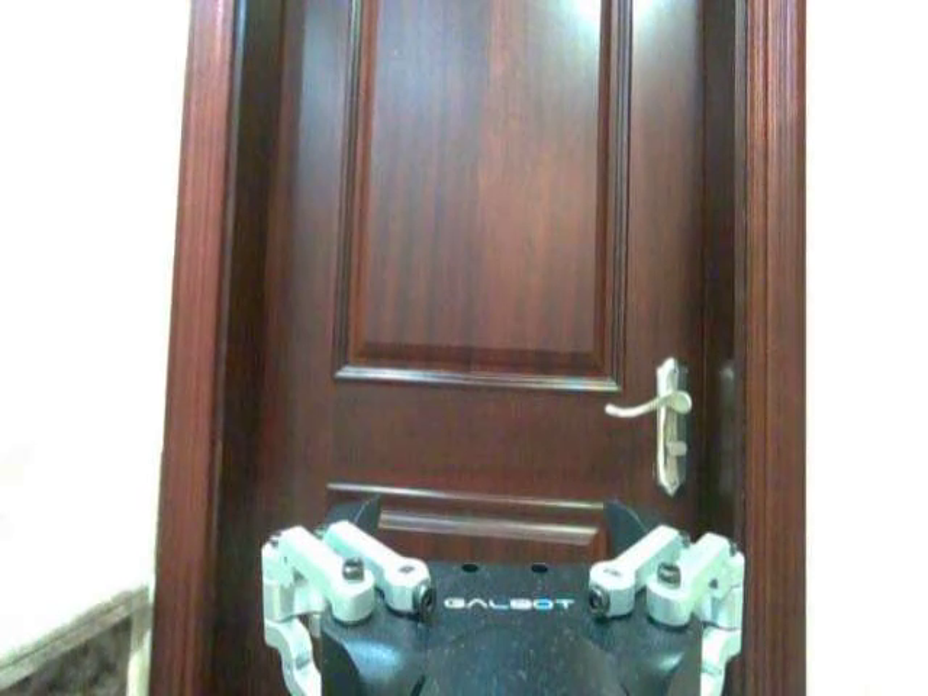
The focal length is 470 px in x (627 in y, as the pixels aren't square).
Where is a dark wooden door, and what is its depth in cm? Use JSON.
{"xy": [486, 245], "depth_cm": 74.0}
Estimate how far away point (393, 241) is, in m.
0.750
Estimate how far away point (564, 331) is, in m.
0.723
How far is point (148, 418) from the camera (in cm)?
66.2
